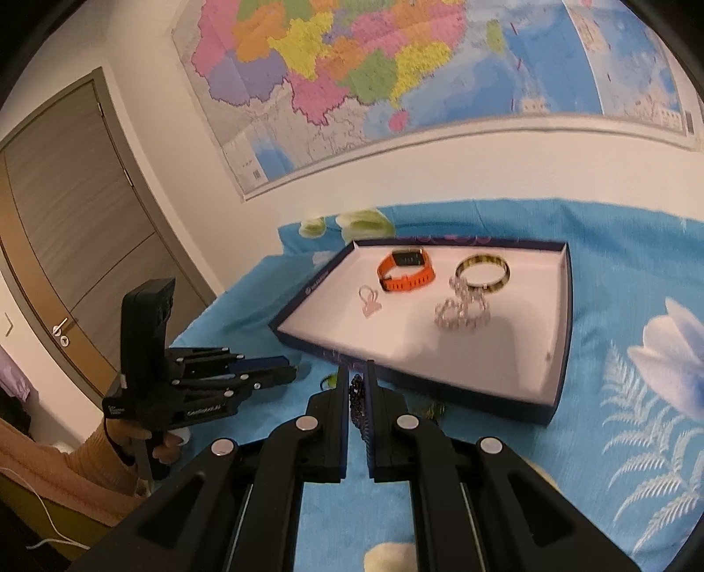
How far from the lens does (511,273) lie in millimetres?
250

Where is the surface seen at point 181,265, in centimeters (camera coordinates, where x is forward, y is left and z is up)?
(116.8, 88.0, 20.1)

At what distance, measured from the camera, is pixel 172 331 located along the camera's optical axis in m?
1.145

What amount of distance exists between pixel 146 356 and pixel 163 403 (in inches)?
1.41

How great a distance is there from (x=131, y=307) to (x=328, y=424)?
15.6 cm

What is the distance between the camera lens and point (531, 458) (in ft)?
0.399

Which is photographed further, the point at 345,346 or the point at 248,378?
the point at 345,346

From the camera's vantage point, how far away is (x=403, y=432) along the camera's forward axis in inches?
2.91

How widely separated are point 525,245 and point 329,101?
0.352 m

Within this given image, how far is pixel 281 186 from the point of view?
0.541 metres

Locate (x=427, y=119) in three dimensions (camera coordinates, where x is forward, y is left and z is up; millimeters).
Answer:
(286, -98, 244)

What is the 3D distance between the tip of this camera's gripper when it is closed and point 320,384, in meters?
0.125

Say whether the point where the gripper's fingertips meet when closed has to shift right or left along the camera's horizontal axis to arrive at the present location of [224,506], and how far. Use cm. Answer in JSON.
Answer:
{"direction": "left", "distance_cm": 3.4}

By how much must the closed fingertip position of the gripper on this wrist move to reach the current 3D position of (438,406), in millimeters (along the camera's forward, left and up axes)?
(50, -61, -38)

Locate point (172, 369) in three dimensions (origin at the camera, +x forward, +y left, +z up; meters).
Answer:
(0.196, 0.161, -0.058)

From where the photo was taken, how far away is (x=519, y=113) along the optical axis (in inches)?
8.30

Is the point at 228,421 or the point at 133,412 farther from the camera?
the point at 228,421

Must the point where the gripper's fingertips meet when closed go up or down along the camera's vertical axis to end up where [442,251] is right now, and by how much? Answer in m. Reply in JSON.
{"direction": "up", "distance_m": 0.102}

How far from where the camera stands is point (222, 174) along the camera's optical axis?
0.642 metres

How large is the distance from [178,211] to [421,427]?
1383mm

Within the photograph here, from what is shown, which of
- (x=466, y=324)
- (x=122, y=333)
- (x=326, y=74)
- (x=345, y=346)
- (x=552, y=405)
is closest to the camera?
(x=552, y=405)

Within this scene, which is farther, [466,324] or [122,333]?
[466,324]

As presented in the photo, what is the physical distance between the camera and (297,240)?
1.938 feet

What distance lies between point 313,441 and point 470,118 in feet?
1.185

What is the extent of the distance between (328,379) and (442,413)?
0.366ft

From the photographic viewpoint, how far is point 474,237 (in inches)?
10.96

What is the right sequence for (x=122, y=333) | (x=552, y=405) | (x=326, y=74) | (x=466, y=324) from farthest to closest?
(x=326, y=74), (x=466, y=324), (x=122, y=333), (x=552, y=405)
